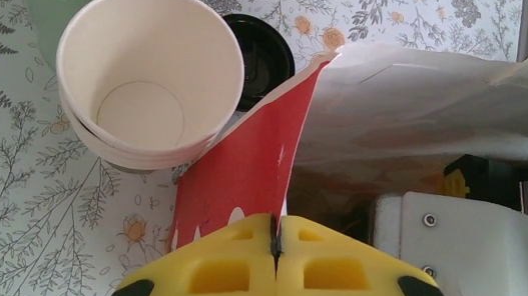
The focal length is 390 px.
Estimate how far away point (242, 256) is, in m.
0.071
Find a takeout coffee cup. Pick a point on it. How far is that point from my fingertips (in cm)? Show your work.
Where the fingertips would meet: at (275, 235), depth ≈ 9.4 cm
Takeout coffee cup: at (151, 69), depth ≈ 27.5 cm
Forward = object depth - fingertip depth = 27.5 - 9.4 = 18.1 cm
Right of the fingertips ≈ -8.4 cm
Down from the fingertips ≈ -5.1 cm
Straight-line distance = sqrt(forward^2 + right^2 + down^2) = sqrt(18.1^2 + (-8.4)^2 + (-5.1)^2) = 20.6 cm
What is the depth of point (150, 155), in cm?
17.8
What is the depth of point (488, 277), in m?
0.147
